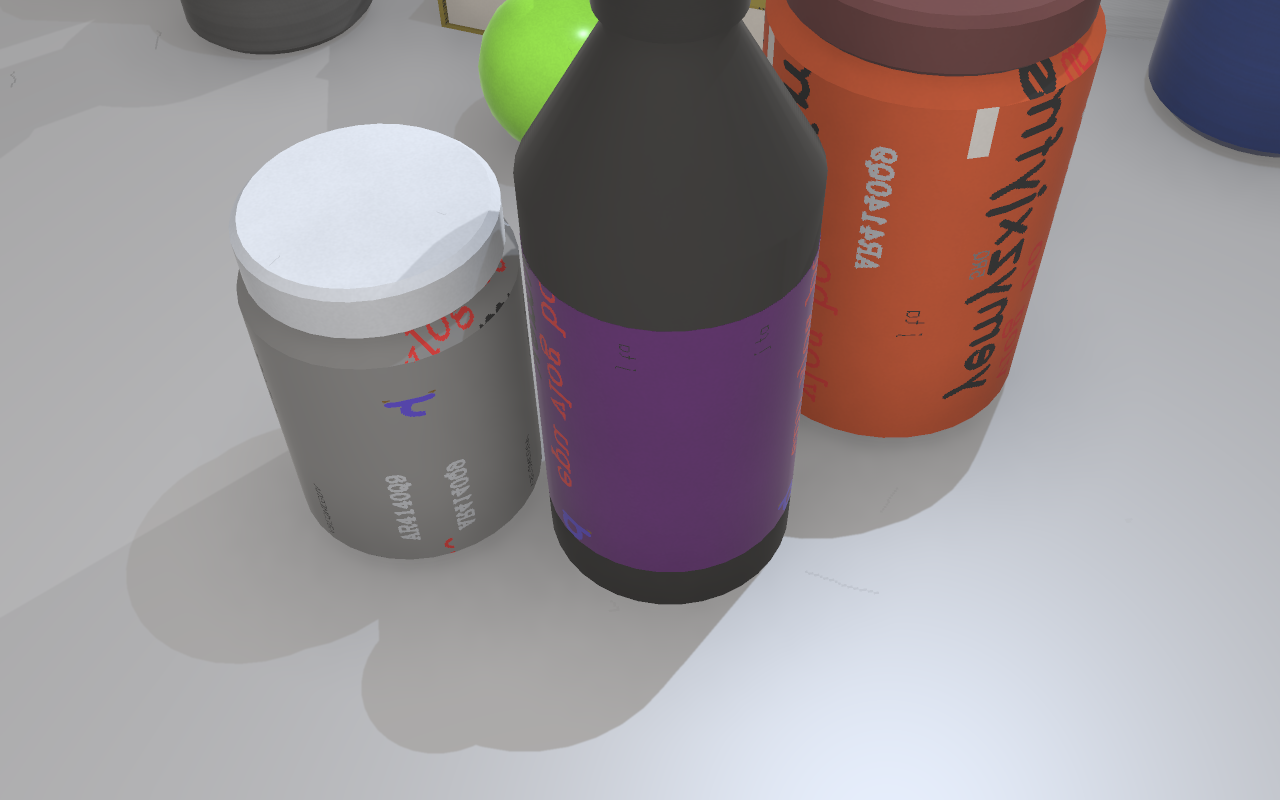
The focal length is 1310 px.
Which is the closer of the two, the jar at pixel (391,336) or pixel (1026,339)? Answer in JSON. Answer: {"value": "jar at pixel (391,336)"}
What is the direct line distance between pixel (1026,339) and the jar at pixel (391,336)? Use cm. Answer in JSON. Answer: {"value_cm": 20.6}
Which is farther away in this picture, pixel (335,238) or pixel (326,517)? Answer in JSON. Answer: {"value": "pixel (326,517)"}
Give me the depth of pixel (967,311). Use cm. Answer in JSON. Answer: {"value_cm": 33.3}
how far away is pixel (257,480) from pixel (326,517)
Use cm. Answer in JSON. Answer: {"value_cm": 3.8}
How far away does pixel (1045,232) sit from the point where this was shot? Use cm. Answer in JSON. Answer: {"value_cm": 33.3}
